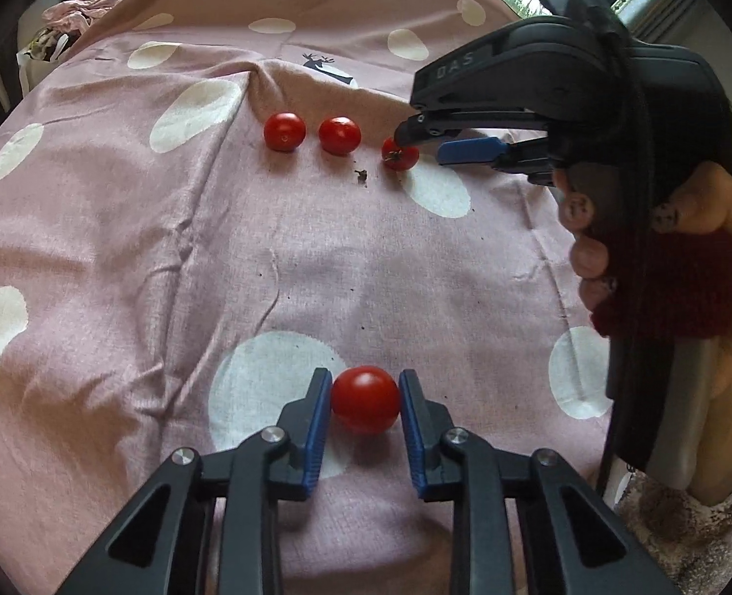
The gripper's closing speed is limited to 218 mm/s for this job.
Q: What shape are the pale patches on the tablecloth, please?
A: Round or oval spots
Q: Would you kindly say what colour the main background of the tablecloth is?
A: Dusty pink
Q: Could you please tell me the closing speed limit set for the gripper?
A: 218 mm/s
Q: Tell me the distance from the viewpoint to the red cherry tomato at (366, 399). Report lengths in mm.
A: 105 mm
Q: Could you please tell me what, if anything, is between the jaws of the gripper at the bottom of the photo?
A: A small, round red tomato is between the gripper's jaws.
